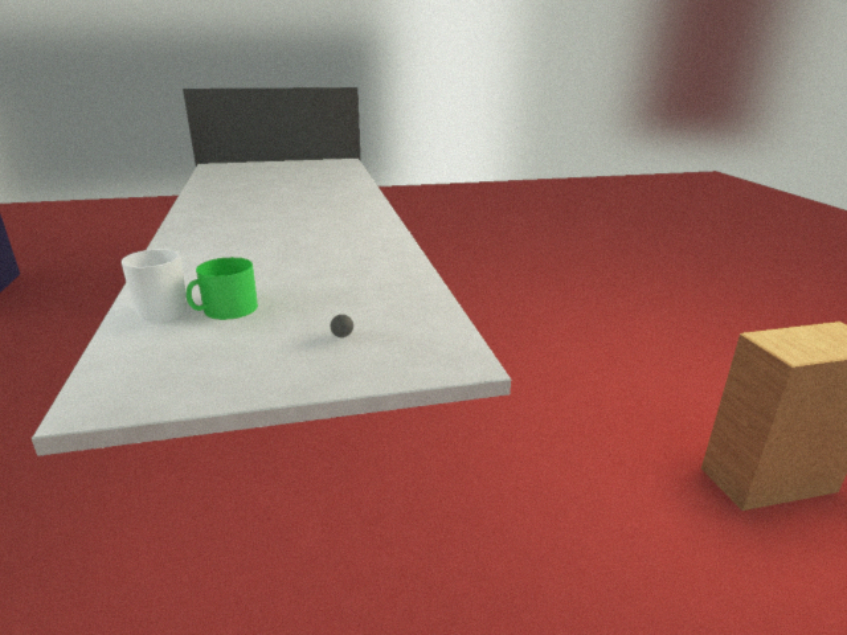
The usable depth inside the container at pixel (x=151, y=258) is 100 mm.
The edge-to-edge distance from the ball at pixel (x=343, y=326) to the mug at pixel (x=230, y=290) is 177 mm.
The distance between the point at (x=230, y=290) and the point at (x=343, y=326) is 221 mm.
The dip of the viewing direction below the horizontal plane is 26 degrees.
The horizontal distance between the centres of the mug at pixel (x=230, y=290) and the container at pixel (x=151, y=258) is 120 mm.
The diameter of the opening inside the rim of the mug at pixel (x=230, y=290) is 94 mm.
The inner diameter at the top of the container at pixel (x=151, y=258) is 87 mm.
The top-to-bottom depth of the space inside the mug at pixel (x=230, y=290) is 78 mm.
